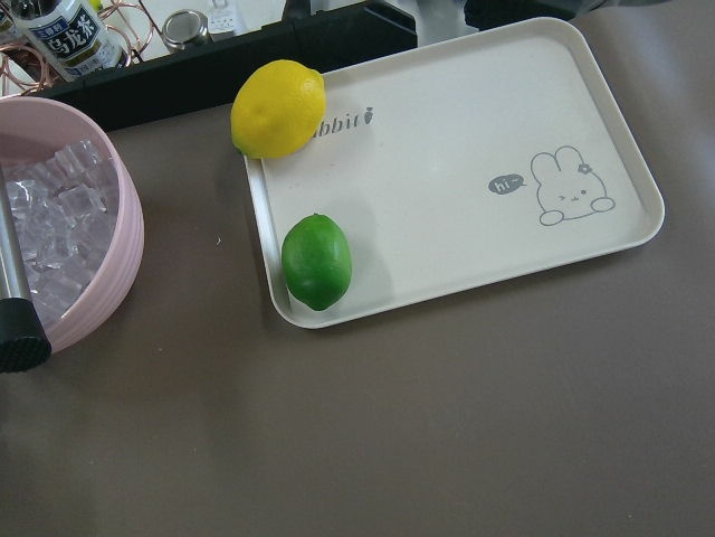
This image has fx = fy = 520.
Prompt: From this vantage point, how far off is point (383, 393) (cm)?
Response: 38.2 cm

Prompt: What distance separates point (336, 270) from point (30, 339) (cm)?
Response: 19.1 cm

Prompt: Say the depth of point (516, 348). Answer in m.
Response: 0.383 m

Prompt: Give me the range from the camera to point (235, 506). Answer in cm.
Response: 36.8 cm

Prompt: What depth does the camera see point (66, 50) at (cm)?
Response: 45.6 cm

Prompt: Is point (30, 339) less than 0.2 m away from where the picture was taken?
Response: no

